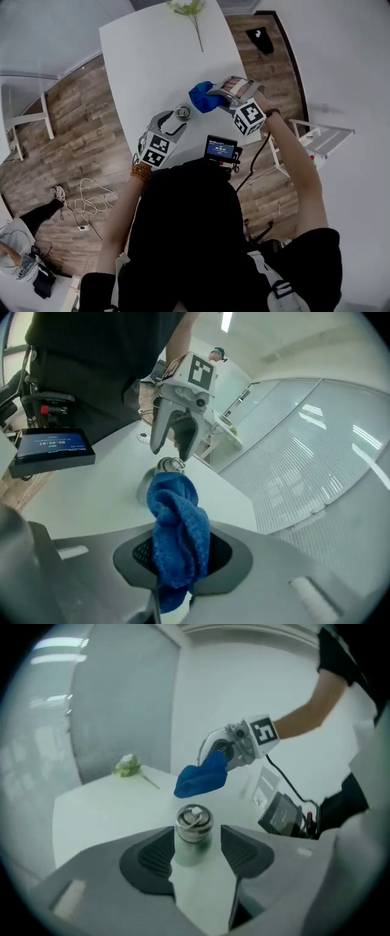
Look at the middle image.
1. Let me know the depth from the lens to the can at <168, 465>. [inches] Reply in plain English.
The can at <168, 465> sits 7.0 inches from the camera.
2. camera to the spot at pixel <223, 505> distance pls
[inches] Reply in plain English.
The distance from the camera to the spot at pixel <223, 505> is 16.0 inches.
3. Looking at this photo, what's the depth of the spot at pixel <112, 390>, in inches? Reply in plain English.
Looking through the camera, the spot at pixel <112, 390> is about 6.1 inches away.
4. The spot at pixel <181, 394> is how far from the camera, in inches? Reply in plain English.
The scene depth at the spot at pixel <181, 394> is 6.3 inches.
